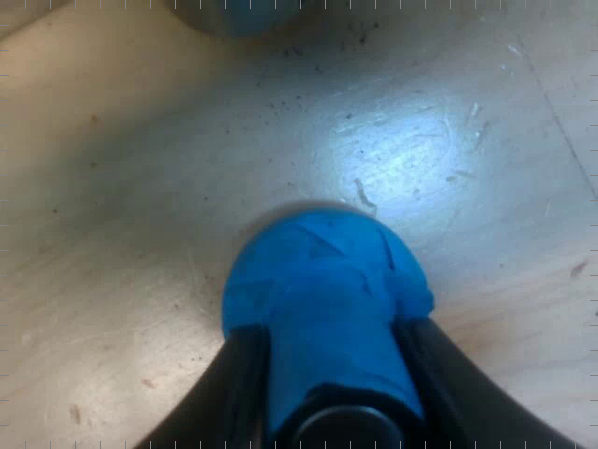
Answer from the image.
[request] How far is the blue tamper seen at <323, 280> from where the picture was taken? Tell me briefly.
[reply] The blue tamper seen at <323, 280> sits 12cm from the camera.
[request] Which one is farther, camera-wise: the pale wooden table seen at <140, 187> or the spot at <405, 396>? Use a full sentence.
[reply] Between the pale wooden table seen at <140, 187> and the spot at <405, 396>, the object deeper in the scene is the pale wooden table seen at <140, 187>.
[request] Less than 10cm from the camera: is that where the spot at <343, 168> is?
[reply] no
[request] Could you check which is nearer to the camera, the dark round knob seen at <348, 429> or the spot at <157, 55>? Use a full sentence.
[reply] Of the dark round knob seen at <348, 429> and the spot at <157, 55>, nearest the camera position is the dark round knob seen at <348, 429>.
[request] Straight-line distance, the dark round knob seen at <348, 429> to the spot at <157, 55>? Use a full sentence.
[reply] The dark round knob seen at <348, 429> and the spot at <157, 55> sit about 9cm from each other.
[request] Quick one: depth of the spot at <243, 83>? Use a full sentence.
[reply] From the viewpoint of this photo, the spot at <243, 83> is 13cm away.
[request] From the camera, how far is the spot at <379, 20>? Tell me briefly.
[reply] The spot at <379, 20> appears at a camera distance of 13cm.
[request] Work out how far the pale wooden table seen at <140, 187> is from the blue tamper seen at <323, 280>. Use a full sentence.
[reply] As the crow flies, the pale wooden table seen at <140, 187> to the blue tamper seen at <323, 280> is 5cm.
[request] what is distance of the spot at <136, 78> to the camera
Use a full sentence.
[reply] The distance between the lens and the spot at <136, 78> is 13cm.
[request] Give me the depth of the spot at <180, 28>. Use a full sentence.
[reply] Judging by eye, the spot at <180, 28> is 13cm from the camera.
